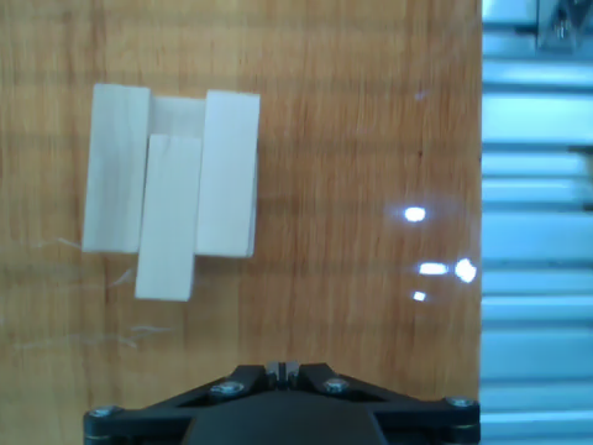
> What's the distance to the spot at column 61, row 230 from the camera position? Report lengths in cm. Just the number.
34.8
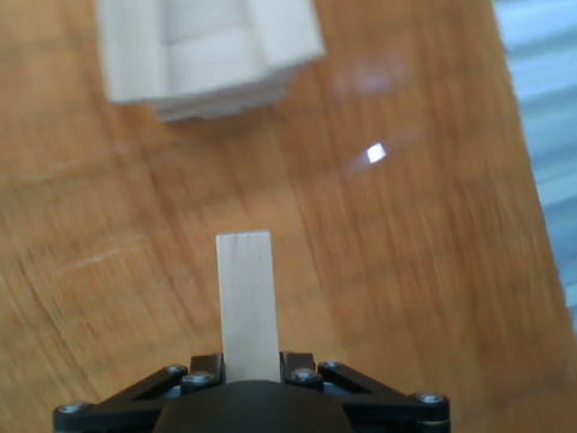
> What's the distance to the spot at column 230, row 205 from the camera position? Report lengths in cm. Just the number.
34.5
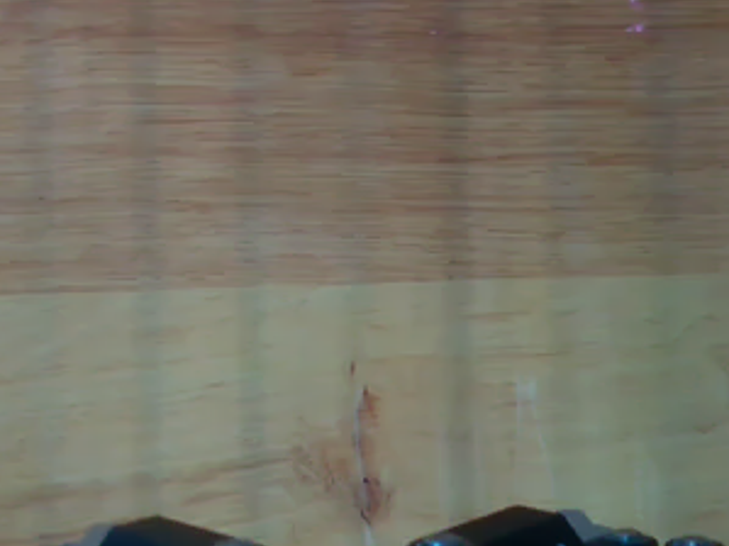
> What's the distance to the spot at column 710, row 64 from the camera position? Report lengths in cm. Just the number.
42.0
